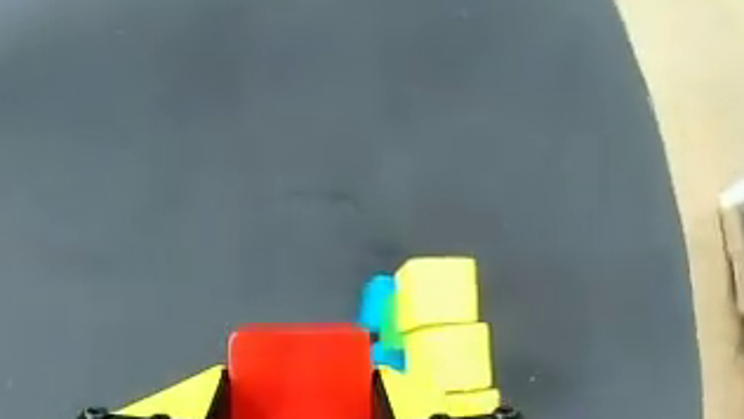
What's the camera depth reading for the yellow cube at (436, 286)? -> 8.6 inches
Compared to 0.87 inches, is the yellow cube at (436, 286) wider? Reply YES or NO. -> YES
